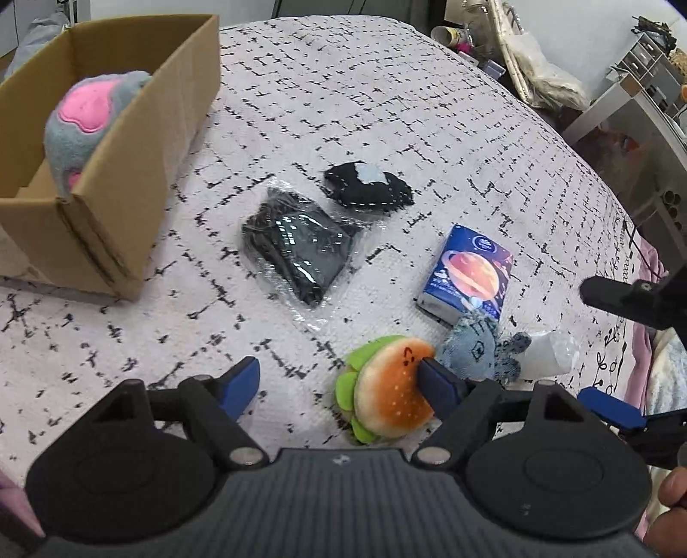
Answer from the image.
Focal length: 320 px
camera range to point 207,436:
6.6 cm
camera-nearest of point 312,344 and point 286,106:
point 312,344
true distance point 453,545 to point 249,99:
32.7 cm
